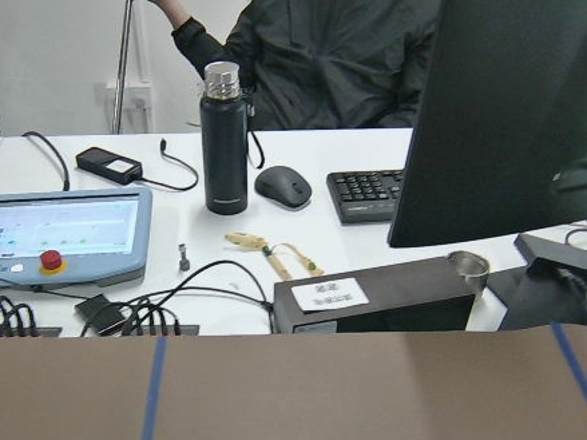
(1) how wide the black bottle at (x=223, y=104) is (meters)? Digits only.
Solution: 0.065
